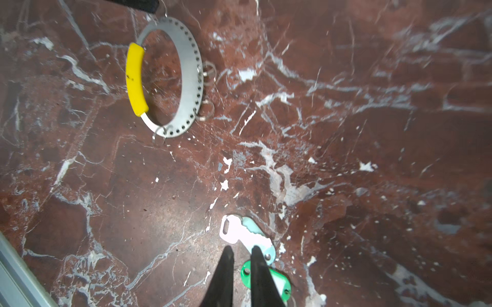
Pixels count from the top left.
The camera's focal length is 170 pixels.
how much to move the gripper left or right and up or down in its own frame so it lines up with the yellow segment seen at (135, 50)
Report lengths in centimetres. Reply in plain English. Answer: The sideways and vertical offset from the gripper's axis to the yellow segment seen at (135, 50) is 12.7cm left and 9.9cm up.
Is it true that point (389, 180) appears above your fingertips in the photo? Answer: Yes.
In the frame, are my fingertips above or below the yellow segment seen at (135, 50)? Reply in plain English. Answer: In the frame, the fingertips are below the yellow segment seen at (135, 50).
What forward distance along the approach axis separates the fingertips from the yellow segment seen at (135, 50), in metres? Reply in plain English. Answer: In the pointing direction, the distance still to close between the jaws and the yellow segment seen at (135, 50) is 0.189m.
